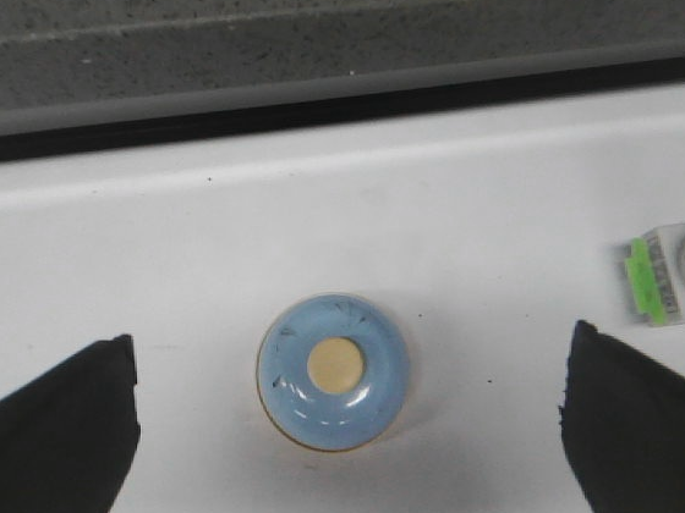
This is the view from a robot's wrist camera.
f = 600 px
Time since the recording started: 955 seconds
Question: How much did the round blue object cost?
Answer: I can't tell its price from the photo.

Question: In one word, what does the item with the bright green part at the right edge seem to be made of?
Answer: Plastic

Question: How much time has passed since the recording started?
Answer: 955 seconds

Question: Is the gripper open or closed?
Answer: It is open

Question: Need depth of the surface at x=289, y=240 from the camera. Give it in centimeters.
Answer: 27.0 cm.

